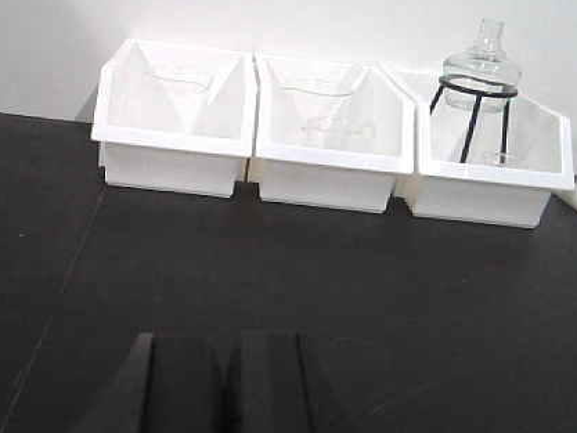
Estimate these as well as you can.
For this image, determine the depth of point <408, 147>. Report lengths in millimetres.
About 688mm

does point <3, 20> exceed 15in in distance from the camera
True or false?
True

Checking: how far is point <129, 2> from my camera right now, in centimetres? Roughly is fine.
About 80cm

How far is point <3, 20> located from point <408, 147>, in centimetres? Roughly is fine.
About 50cm

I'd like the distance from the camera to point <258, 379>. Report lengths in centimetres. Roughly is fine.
About 10cm

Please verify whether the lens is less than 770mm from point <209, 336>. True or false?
True

